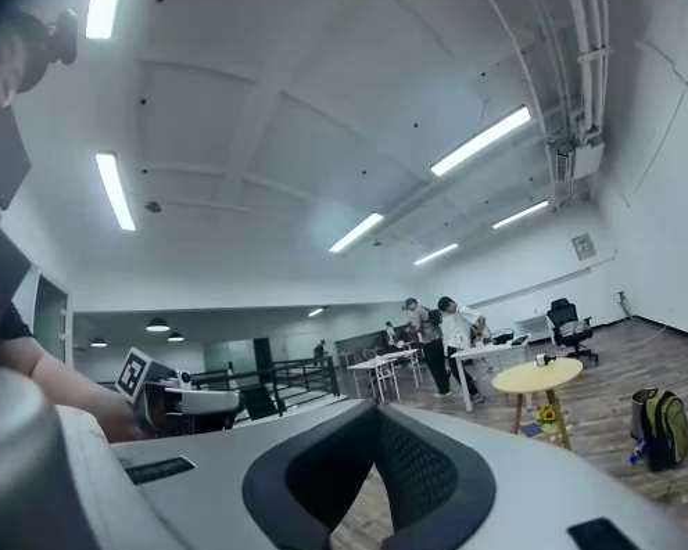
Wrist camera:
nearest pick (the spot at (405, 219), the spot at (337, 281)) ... the spot at (405, 219)
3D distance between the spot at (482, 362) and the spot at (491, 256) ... 3.1 m
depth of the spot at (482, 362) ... 4.3 m
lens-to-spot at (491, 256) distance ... 5.3 m
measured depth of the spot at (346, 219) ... 4.8 m
